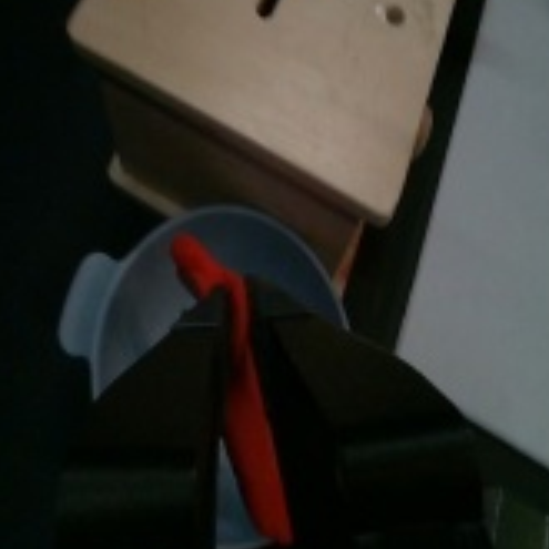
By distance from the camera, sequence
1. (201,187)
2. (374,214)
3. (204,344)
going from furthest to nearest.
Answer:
(201,187) → (374,214) → (204,344)

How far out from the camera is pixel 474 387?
29.5 cm

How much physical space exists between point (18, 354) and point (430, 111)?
274 millimetres

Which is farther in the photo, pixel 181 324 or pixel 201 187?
pixel 201 187

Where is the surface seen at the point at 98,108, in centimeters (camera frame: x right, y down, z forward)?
(-11.5, -8.1, 32.6)

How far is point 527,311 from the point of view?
311mm

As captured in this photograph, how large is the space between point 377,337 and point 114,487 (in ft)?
0.80

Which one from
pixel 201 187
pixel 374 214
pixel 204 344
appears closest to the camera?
pixel 204 344

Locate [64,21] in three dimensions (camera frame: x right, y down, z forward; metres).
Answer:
(-0.145, -0.131, 0.339)

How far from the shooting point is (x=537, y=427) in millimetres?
294

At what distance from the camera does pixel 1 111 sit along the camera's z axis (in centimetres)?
31.7

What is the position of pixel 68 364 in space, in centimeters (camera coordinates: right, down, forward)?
(-11.5, 3.8, 28.3)

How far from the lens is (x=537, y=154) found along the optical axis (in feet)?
1.11

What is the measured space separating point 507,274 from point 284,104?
174 mm

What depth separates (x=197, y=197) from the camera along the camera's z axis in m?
0.28

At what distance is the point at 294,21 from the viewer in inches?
8.80

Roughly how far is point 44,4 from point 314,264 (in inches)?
9.63

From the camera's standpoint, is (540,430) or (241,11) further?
(540,430)

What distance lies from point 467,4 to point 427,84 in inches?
7.24

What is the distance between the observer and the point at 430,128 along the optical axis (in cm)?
33.7

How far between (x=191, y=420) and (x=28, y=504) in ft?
0.74

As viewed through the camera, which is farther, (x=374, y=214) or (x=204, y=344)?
(x=374, y=214)

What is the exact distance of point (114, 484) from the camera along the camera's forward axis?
0.232 ft
